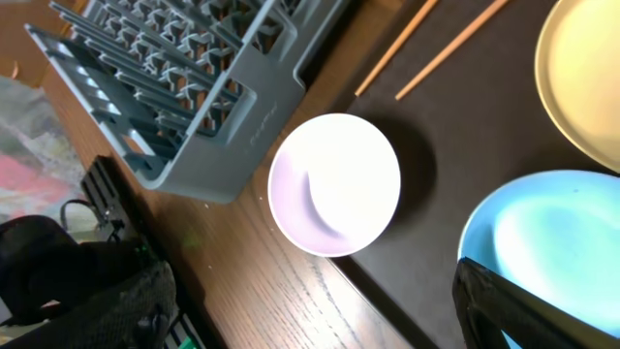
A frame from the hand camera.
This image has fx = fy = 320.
<question>How do I reposition the tool tip sideways and up or down so it's aimed at the plate at pixel (577, 48)? Give it in mm. Return JSON. Positive means left and down.</question>
<answer>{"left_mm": -197, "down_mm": -59}</answer>
<question>Would the plate at pixel (577, 48) remain out ahead of the end effector after it moves 70 mm forward? Return JSON.</question>
<answer>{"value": true}</answer>
